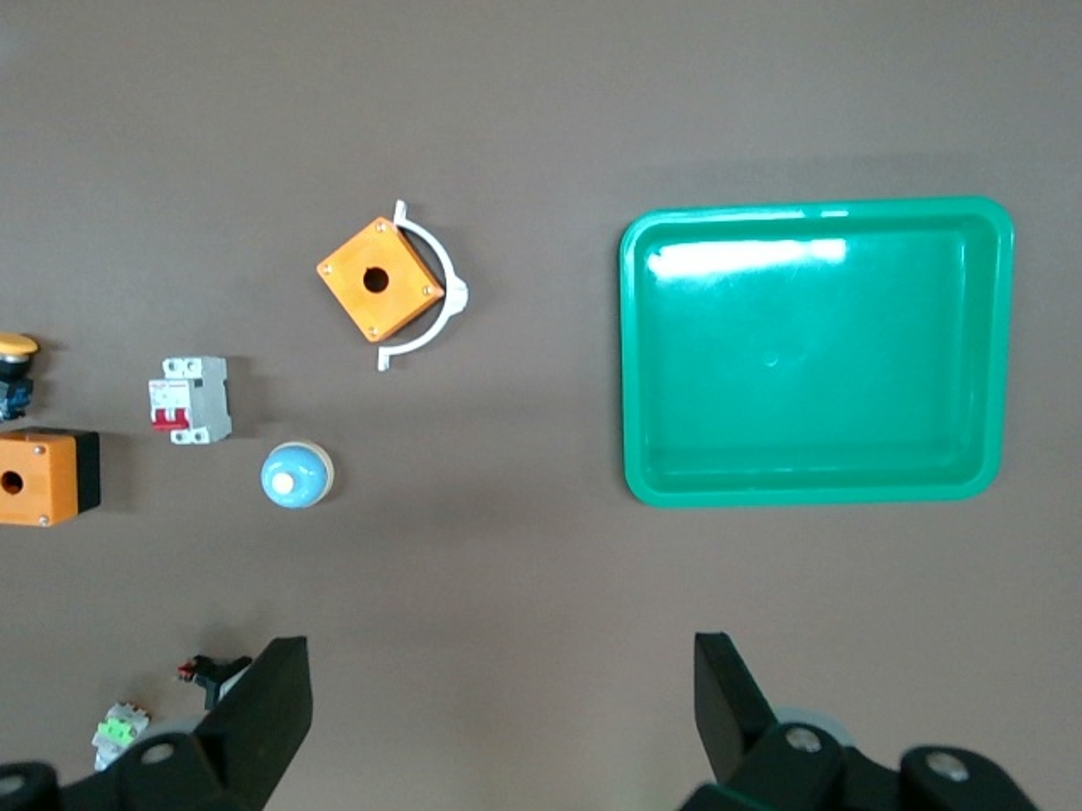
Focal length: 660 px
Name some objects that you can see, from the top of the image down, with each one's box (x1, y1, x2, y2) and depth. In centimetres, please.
- green plastic tray: [620, 198, 1013, 507], 58.7 cm
- yellow and blue switch: [0, 333, 39, 422], 60.6 cm
- white circuit breaker: [149, 357, 232, 444], 56.9 cm
- orange and black box: [0, 427, 101, 527], 58.3 cm
- blue round push button: [260, 441, 335, 509], 59.8 cm
- black plastic part: [181, 656, 252, 711], 63.5 cm
- white circuit breaker: [91, 703, 150, 772], 65.0 cm

